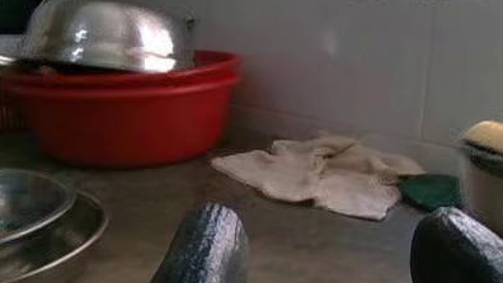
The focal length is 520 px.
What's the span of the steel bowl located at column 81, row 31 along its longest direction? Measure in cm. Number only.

18

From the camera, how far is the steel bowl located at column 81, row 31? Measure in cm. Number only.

57

